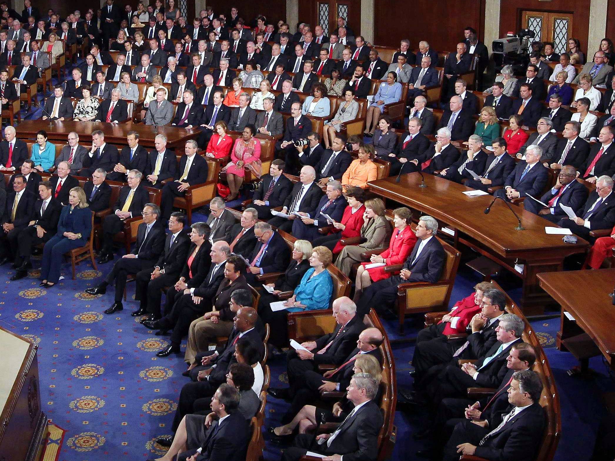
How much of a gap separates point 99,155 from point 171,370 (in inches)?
186

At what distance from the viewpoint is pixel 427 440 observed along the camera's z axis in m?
7.13

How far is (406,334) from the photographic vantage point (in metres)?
8.84

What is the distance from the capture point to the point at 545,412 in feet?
19.4

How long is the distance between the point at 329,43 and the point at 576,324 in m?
10.4

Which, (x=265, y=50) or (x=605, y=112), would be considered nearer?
(x=605, y=112)

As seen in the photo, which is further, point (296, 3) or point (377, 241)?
point (296, 3)

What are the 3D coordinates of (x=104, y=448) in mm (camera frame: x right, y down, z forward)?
(-1490, 1601, 7048)

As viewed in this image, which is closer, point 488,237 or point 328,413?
point 328,413

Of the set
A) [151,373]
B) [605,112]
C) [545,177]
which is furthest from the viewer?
[605,112]

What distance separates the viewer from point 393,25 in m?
19.4

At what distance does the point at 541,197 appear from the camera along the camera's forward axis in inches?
415

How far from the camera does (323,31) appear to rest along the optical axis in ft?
65.2

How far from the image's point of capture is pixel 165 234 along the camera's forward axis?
979 cm

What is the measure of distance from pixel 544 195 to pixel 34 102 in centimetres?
1076

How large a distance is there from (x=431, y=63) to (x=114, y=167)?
19.8 feet

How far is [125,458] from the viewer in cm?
692

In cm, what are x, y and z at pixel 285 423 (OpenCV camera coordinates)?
(-16, 142, 712)

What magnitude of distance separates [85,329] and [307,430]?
3.38 meters

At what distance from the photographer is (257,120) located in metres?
13.6

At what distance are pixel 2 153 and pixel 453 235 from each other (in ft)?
20.4

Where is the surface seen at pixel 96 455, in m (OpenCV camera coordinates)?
(-1.53, 1.63, 6.95)

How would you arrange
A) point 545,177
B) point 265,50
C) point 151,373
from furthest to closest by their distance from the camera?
point 265,50 > point 545,177 > point 151,373
